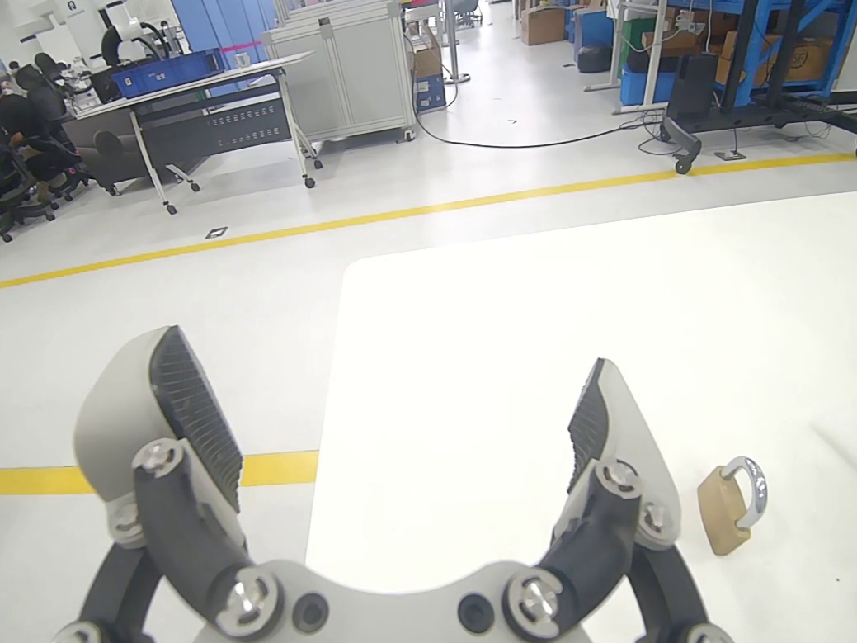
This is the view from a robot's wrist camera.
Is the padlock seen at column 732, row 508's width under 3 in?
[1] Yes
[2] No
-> [1]
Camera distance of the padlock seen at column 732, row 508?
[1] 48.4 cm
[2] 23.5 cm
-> [2]
